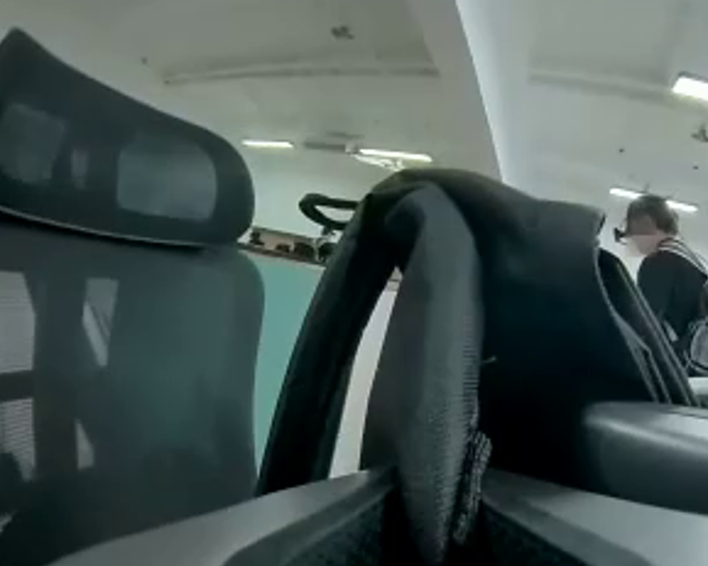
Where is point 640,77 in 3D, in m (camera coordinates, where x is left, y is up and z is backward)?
(-2.515, 1.921, -2.488)

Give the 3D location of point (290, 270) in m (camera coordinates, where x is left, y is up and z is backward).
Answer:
(0.132, 0.026, -0.774)

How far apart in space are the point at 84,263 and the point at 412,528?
0.37 m

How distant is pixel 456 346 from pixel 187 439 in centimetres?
42.6

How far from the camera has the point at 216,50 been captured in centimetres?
411.7

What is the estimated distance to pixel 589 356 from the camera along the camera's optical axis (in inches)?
3.82

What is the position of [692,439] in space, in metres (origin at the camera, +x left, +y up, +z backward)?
(-0.092, -0.044, -0.072)

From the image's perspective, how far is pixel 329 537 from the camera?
7.0 cm

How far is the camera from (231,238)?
481mm

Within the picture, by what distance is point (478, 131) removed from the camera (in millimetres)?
2345

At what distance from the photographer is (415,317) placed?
106 mm

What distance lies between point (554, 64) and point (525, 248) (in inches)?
152.95

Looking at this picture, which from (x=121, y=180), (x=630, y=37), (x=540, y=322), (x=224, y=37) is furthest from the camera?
(x=224, y=37)

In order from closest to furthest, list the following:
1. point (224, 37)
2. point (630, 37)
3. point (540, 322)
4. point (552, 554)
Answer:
point (552, 554)
point (540, 322)
point (630, 37)
point (224, 37)

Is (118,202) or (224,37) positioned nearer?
(118,202)

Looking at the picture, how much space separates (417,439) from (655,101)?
4263 mm

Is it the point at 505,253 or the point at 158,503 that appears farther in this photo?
the point at 158,503

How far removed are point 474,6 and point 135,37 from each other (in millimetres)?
4311

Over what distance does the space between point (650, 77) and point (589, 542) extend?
157.06 inches

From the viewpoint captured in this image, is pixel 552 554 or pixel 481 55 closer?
pixel 552 554

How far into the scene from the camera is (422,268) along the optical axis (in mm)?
111

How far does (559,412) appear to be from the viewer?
0.326 feet

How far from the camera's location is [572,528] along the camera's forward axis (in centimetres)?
5.9
